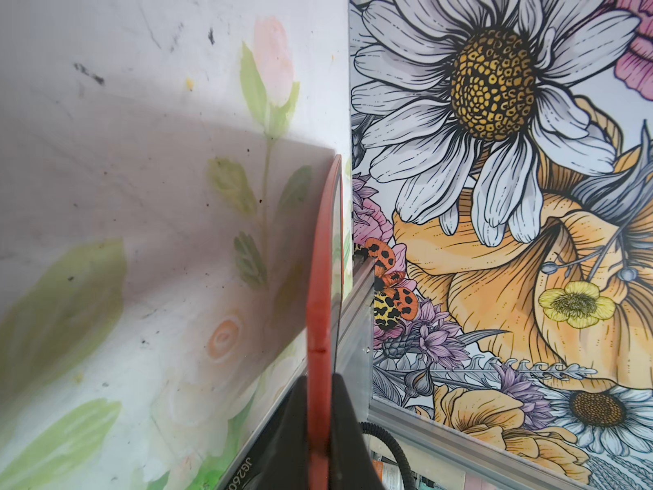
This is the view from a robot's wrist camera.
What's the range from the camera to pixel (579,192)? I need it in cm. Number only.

29

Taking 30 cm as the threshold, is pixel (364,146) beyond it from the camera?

yes

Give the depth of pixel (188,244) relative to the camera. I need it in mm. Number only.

132

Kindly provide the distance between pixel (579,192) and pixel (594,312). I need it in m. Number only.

0.14

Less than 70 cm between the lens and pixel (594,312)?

yes

